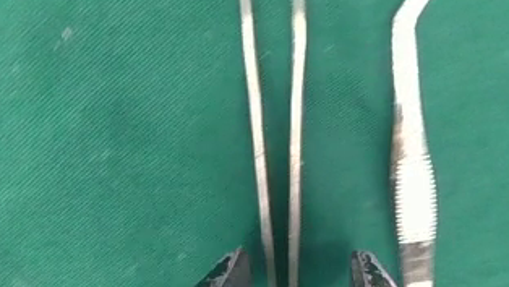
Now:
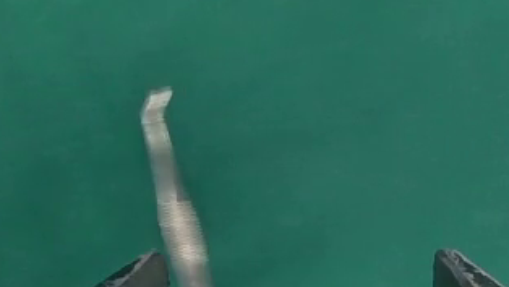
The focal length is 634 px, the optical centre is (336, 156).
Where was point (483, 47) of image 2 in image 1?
out of view
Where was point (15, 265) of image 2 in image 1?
[188, 203]
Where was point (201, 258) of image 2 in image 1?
[429, 231]
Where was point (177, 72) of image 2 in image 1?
out of view
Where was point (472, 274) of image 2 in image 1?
on the gripper
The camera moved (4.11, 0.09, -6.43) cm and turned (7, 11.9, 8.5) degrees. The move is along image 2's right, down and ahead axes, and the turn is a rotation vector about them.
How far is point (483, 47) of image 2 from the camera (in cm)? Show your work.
Match in image 1: out of view, so can't triangulate
Depth ≈ 24.6 cm
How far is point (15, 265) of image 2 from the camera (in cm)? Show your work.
Match in image 1: (188, 203)
Lens distortion: small
Without the rotation = (188, 203) rotated by (-7, -11.9, -8.5) degrees = (51, 322)
Shift in y = 322 − 265 = 57 px
Pixels from centre = 322 − 156 = 166 px
Depth = (focal length × move down − pixels from centre × move ahead) ÷ shift = (634 × 0.09 − 166 × (-6.43)) ÷ 57 = (57.06 − (-1067.38)) ÷ 57 = 1124.44 ÷ 57 = 19.7 cm
